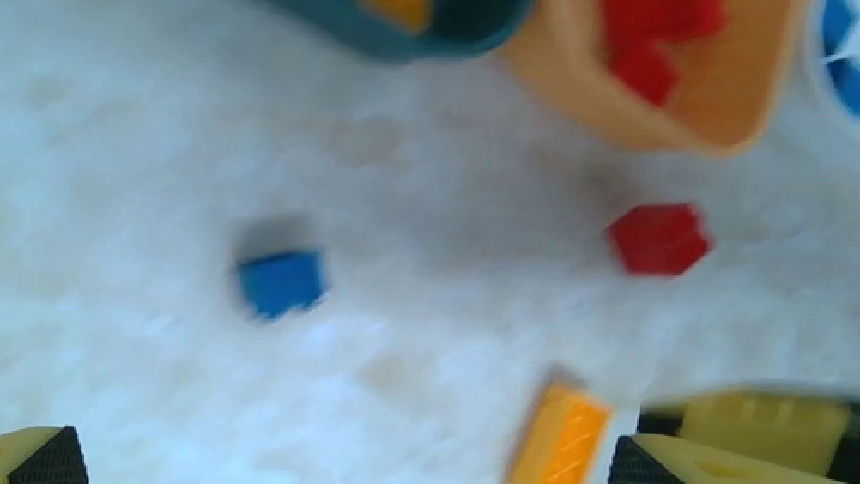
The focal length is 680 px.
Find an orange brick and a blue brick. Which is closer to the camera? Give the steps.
Orange brick: at (562, 443), depth ≈ 35.1 cm
Blue brick: at (855, 88), depth ≈ 44.9 cm
Comparison: 35.1 < 44.9
Answer: orange brick
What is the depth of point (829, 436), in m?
0.201
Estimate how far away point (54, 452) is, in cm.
8.5
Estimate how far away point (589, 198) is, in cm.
39.5
